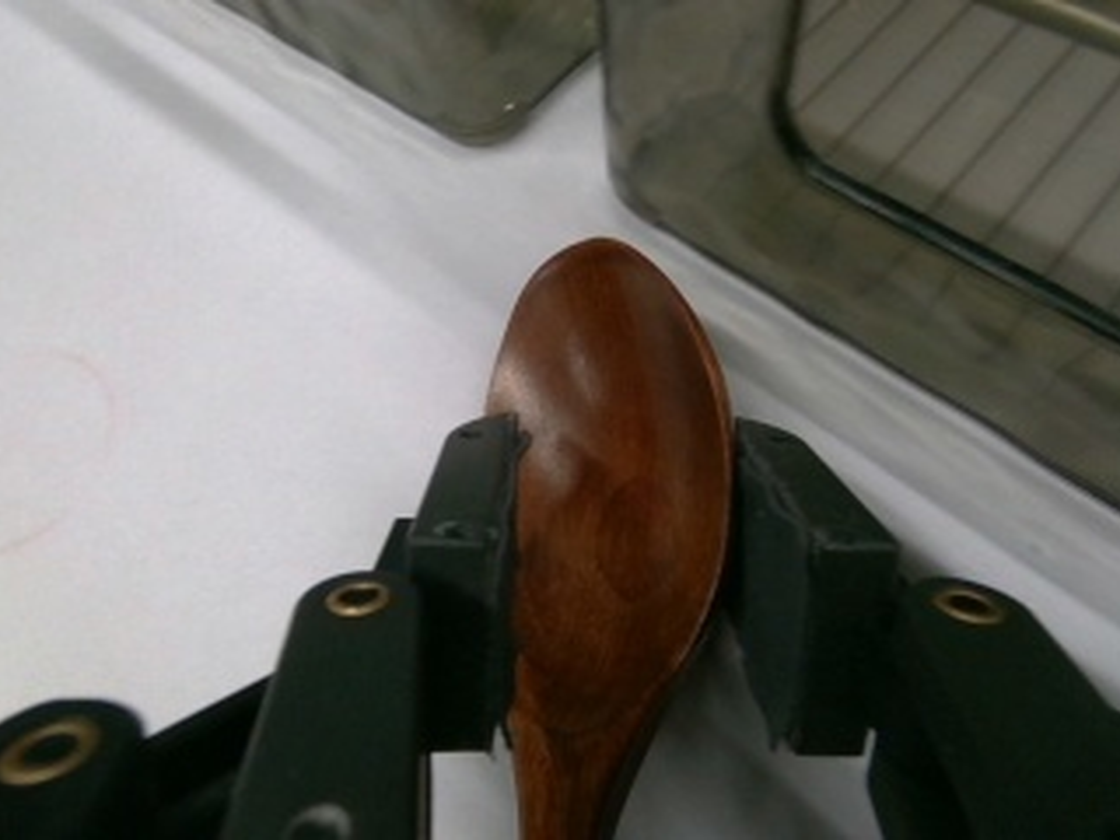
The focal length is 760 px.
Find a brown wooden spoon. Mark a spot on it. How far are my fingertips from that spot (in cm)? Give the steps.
Where the fingertips would meet: pixel (602, 464), depth ≈ 11.2 cm
Brown wooden spoon: pixel (607, 379), depth ≈ 9.0 cm
Ahead = object depth - fingertip depth = 9.0 - 11.2 = -2.2 cm
Right of the fingertips ≈ -0.1 cm
Down from the fingertips ≈ -1.1 cm
Distance = √(ahead² + right² + down²) = √((-2.2)² + (-0.1)² + (-1.1)²) = 2.5 cm
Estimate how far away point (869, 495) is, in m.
0.110
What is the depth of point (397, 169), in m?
0.149
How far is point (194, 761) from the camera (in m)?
0.059
